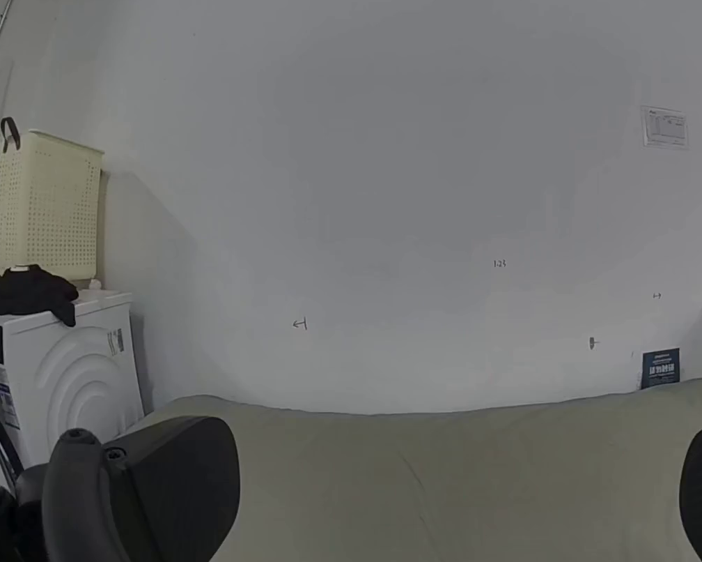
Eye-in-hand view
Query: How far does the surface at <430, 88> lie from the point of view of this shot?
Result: Approx. 117.6 cm
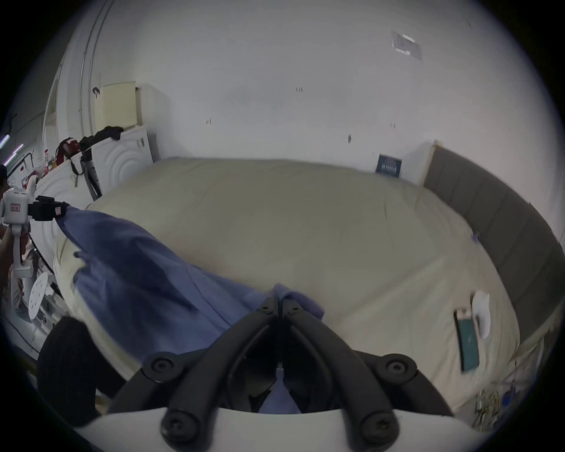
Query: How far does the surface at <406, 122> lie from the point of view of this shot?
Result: Approx. 74.9 cm
